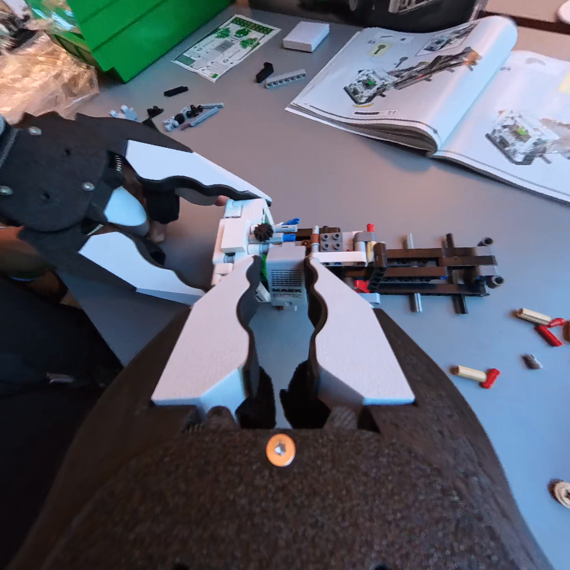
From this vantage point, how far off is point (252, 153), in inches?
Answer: Depth: 11.4 inches.
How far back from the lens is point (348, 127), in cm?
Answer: I'd say 27.6 centimetres.
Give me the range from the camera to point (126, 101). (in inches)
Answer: Looks like 14.7 inches.
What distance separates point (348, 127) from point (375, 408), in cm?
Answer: roughly 30.7 centimetres
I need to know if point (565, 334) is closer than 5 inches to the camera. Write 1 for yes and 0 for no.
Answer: 0
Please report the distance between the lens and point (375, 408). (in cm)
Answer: About 6.1 centimetres from the camera.
